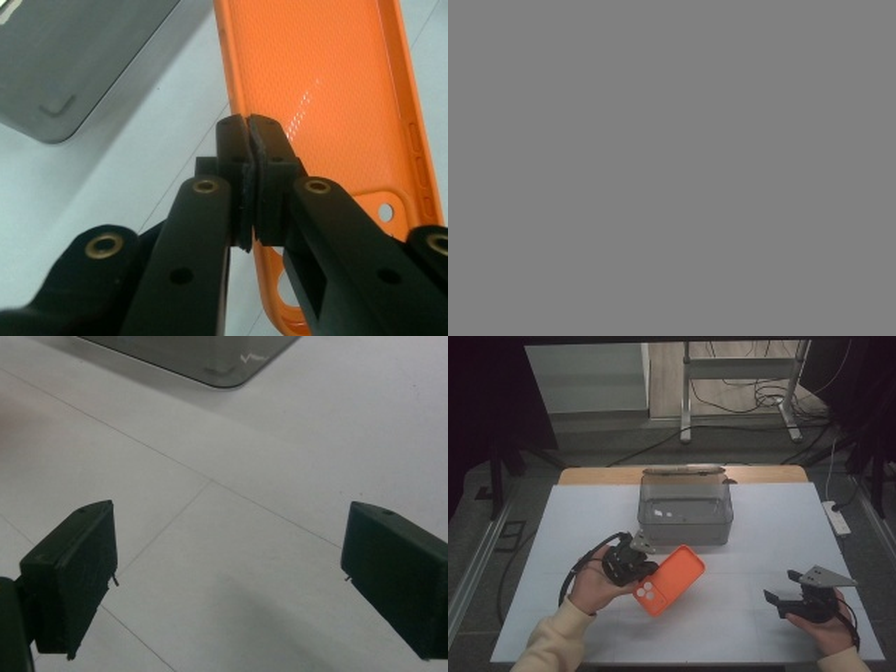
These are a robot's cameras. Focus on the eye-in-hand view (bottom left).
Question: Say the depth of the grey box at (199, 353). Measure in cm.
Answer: Its depth is about 27.1 centimetres.

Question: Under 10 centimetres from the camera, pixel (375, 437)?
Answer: no

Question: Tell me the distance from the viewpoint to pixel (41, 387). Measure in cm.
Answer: Depth: 24.3 centimetres.

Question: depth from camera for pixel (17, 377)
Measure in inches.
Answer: About 9.9 inches from the camera.

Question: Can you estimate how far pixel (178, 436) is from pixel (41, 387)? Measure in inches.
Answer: Best guess: 5.4 inches.

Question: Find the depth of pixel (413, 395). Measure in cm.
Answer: Close to 24.3 centimetres.

